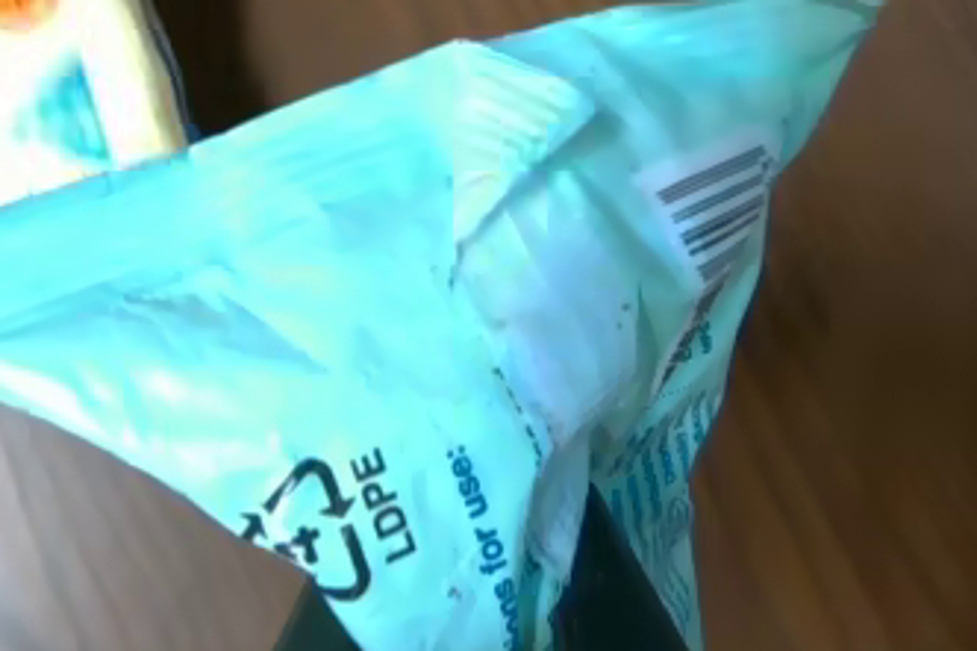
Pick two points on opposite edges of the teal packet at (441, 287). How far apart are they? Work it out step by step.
True size ≈ 4.3 cm
Opposite edges: (367, 78), (554, 606)
Size in pixels = sqrt((554 - 367)^2 + (606 - 78)^2) = 560 px
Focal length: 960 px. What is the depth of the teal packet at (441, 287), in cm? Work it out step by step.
Distance = focal length * true size / size in pixels = 960 * 4.3 / 560 = 7.4 cm
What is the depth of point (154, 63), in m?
0.265
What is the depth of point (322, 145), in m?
0.076
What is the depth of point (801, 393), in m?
0.317
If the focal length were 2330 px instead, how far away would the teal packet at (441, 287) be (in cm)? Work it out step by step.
Distance = focal length * true size / size in pixels = 2330 * 4.3 / 560 = 17.9 cm
